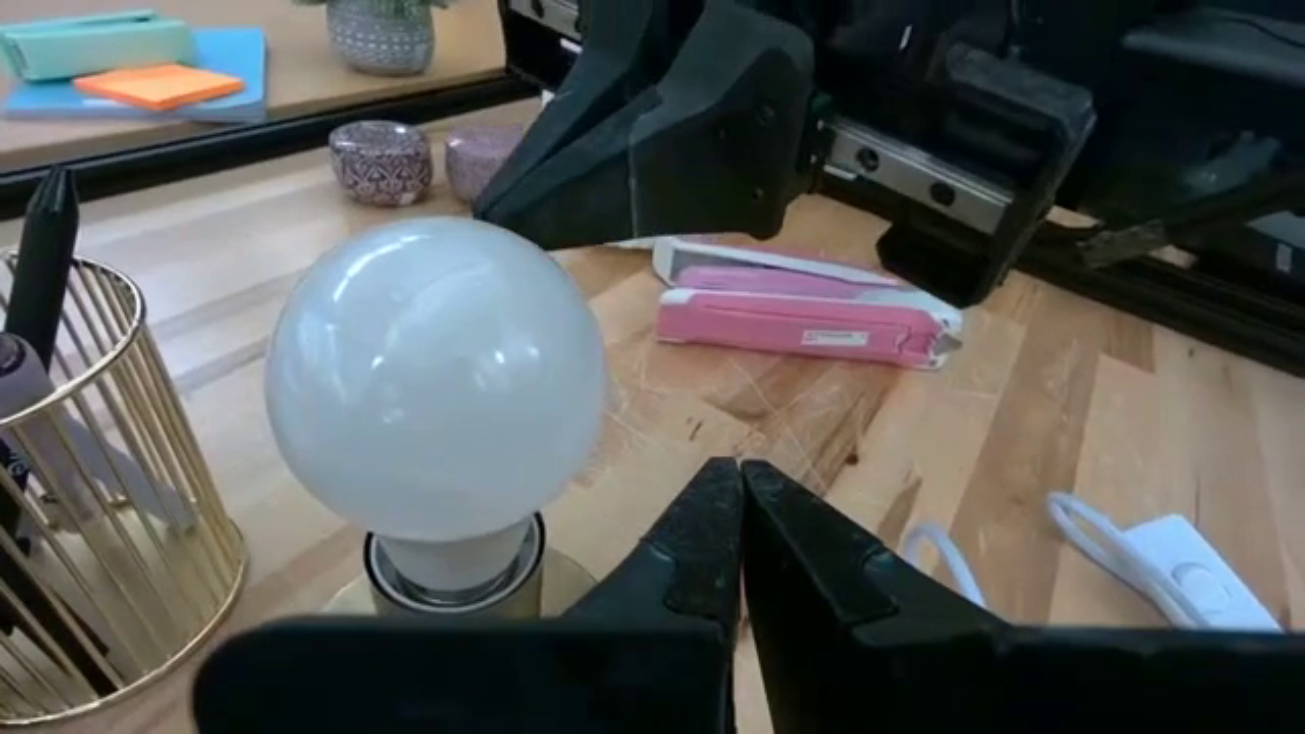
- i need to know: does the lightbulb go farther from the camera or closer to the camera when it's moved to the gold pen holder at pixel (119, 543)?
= farther
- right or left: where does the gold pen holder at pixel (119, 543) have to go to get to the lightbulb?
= right
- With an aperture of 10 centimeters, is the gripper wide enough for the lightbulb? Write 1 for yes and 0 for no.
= 1
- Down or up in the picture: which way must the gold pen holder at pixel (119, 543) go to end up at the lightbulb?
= up
